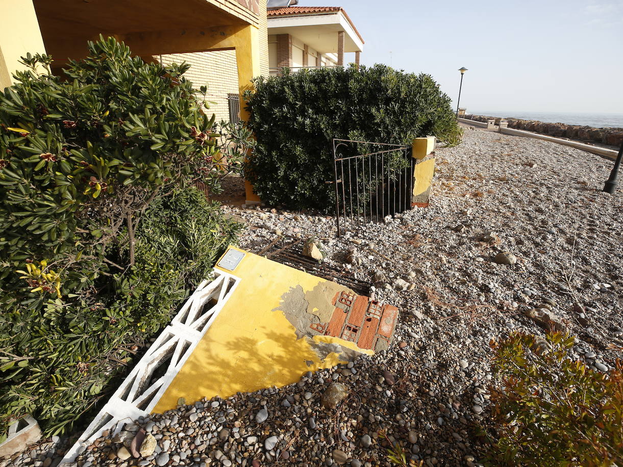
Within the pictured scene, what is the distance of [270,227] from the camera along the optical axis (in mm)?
5117

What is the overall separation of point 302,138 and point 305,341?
153 inches

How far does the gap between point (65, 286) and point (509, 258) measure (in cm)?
445

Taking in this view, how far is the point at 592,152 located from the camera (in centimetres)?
1065

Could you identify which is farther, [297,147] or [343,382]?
[297,147]

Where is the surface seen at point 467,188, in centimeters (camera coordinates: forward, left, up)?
(676, -341, 99)

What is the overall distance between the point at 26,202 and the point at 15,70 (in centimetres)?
134

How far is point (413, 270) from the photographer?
12.4ft

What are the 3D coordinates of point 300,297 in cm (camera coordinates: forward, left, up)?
(298, 11, -61)

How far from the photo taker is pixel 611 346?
2.60m

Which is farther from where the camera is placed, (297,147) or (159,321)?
(297,147)

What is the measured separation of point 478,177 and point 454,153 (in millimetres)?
3104

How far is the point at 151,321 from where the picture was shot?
7.66ft

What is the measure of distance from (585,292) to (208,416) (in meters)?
3.91

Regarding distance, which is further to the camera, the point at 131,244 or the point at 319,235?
the point at 319,235

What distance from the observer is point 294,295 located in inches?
118

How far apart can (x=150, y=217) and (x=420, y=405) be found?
2506 mm

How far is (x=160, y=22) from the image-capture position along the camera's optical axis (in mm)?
5461

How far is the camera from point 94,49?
193 cm

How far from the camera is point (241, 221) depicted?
5.39 meters

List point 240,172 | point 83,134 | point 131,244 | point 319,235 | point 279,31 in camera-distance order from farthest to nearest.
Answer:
point 279,31 > point 319,235 > point 240,172 > point 131,244 > point 83,134

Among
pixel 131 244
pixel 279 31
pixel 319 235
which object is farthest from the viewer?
pixel 279 31

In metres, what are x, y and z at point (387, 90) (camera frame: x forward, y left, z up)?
(5.03, -1.22, 2.31)
